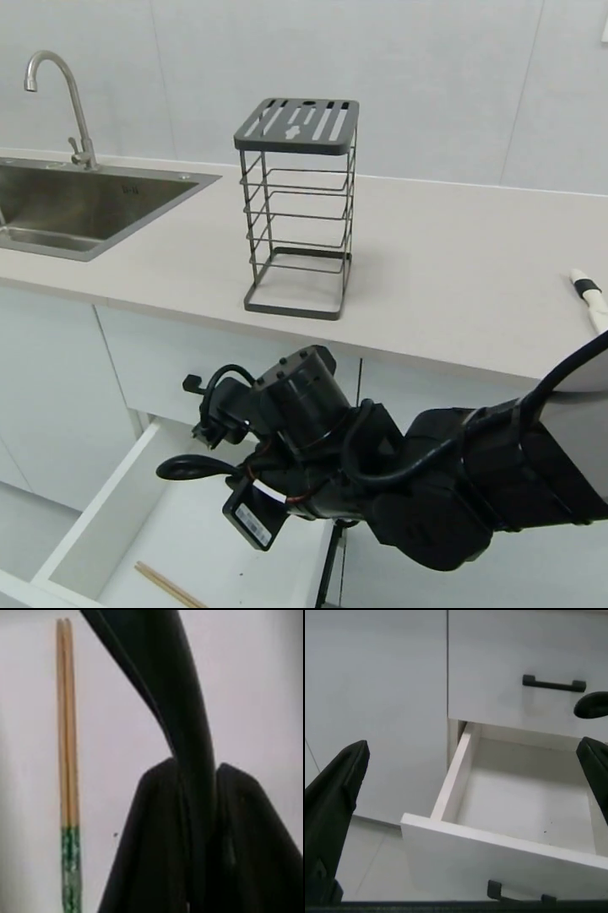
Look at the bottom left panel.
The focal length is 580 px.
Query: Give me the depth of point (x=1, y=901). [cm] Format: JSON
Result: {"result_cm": 42.6}
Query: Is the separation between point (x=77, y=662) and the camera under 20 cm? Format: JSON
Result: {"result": false}
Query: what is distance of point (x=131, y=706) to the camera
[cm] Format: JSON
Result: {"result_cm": 45.8}
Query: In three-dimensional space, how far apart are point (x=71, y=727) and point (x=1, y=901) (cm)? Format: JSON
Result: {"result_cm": 14.2}
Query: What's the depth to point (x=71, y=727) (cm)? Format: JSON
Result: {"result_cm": 45.1}
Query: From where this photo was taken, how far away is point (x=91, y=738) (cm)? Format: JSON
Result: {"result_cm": 45.1}
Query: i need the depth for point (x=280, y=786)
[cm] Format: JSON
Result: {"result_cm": 44.9}
